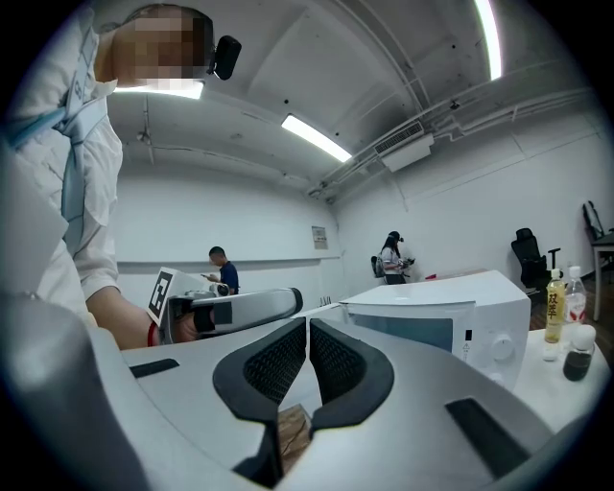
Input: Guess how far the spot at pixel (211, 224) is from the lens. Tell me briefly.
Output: The spot at pixel (211, 224) appears at a camera distance of 1.97 metres.
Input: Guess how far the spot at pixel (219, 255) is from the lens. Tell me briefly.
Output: The spot at pixel (219, 255) appears at a camera distance of 1.52 metres.
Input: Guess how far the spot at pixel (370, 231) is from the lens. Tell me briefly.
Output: The spot at pixel (370, 231) appears at a camera distance of 3.07 metres.
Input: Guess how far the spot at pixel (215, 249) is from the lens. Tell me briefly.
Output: The spot at pixel (215, 249) appears at a camera distance of 1.53 metres.
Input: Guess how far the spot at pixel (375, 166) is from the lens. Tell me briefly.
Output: The spot at pixel (375, 166) appears at a camera distance of 2.82 metres.
